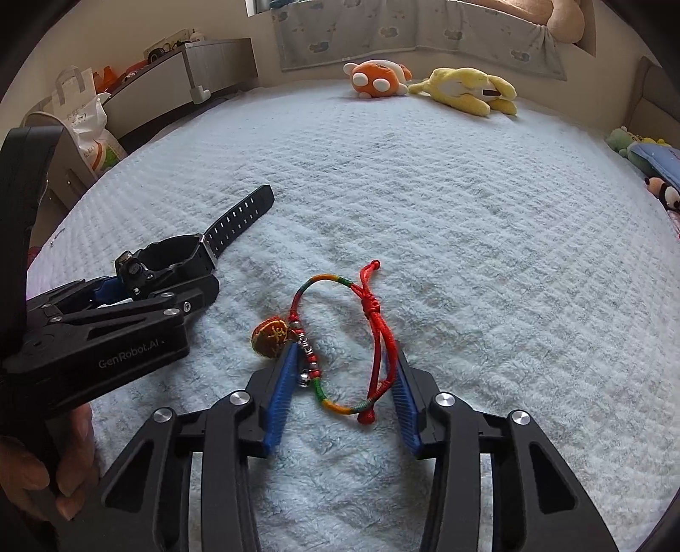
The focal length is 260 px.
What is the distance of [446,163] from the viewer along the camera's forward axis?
0.764ft

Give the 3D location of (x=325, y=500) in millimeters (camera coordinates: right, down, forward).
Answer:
(-6, 81, 76)

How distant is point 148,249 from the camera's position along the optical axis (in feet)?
0.455

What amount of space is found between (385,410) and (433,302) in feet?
0.203

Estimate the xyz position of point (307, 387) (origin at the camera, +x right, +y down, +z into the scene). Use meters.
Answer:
(-0.015, 0.042, 0.106)

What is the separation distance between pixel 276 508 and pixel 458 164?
1.002 feet

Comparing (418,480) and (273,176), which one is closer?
(418,480)

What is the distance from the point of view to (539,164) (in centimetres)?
24.7

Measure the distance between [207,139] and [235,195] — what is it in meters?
0.292

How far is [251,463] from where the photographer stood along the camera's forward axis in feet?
0.285

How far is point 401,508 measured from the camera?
7.1 centimetres

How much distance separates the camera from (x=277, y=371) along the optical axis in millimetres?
92

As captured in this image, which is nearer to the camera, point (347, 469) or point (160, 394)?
point (347, 469)

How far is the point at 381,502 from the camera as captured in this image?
0.074 m

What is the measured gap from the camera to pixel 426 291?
135mm

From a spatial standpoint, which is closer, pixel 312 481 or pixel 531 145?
pixel 312 481

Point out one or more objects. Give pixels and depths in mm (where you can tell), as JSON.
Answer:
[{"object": "orange charm", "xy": [270, 338], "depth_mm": 115}, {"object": "bed cover", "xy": [468, 212], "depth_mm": 179}, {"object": "yellow plush", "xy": [468, 91], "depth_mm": 371}, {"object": "watch", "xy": [170, 259]}, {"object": "white bag", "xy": [92, 128]}, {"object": "orange plush", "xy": [378, 81], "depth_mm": 426}]

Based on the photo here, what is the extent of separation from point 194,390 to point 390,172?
0.229m
